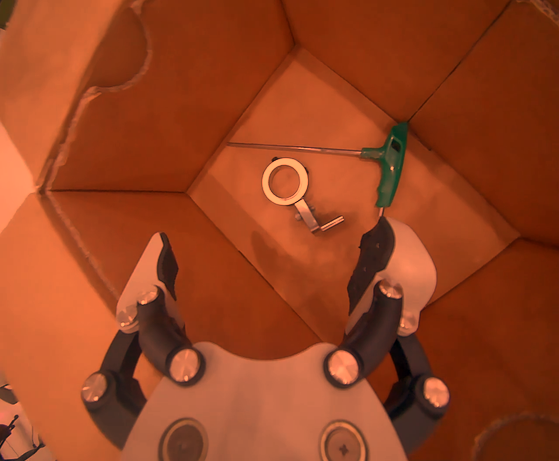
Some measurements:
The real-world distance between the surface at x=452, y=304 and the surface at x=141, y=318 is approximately 23.6cm.
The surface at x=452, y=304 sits 17.4cm from the camera.
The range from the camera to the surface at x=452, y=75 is 10.7cm.
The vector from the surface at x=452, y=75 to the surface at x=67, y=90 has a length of 22.8cm.
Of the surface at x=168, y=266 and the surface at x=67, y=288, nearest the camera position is the surface at x=168, y=266.
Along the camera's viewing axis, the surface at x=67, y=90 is 11.6cm out.
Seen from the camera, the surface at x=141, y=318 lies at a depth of 7.1cm.
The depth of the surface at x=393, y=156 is 18.6cm.
